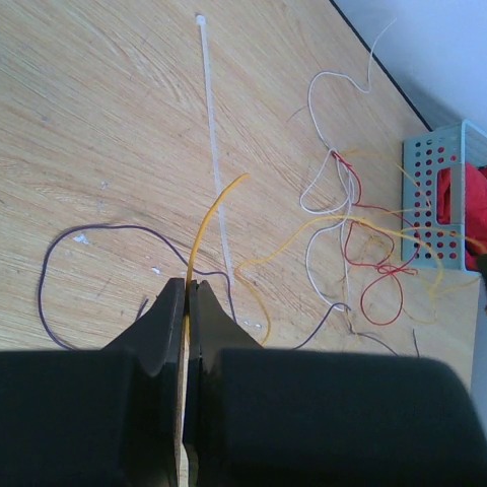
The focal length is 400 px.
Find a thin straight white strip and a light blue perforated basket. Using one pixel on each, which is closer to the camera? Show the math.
Thin straight white strip: at (200, 17), depth ≈ 34.5 cm
Light blue perforated basket: at (445, 147), depth ≈ 54.1 cm
Compare the depths: 34.5 < 54.1
Answer: thin straight white strip
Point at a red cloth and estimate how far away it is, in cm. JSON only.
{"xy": [486, 183], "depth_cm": 63.1}
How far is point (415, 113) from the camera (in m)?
0.67
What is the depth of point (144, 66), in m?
0.31
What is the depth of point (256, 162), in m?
0.39
